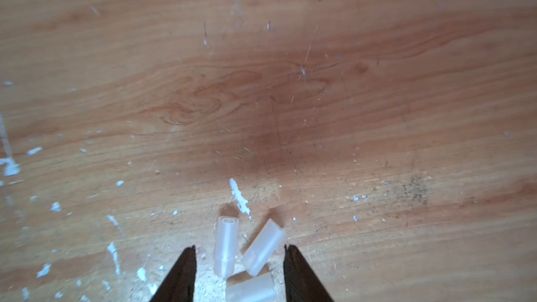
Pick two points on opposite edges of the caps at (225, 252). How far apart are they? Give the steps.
True span ≈ 4.3 cm
Endpoints: (223, 277), (229, 216)
Apparent span = √((229 − 223)² + (277 − 216)²) = 61 px
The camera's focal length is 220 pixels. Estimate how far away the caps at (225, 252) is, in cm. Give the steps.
Depth = focal length × true span / apparent span = 220 × 4.3 / 61 = 15.5 cm
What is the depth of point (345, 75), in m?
0.172
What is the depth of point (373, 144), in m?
0.171
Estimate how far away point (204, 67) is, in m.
0.170
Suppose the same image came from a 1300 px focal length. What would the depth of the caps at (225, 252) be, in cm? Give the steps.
Depth = focal length × true span / apparent span = 1300 × 4.3 / 61 = 91.6 cm
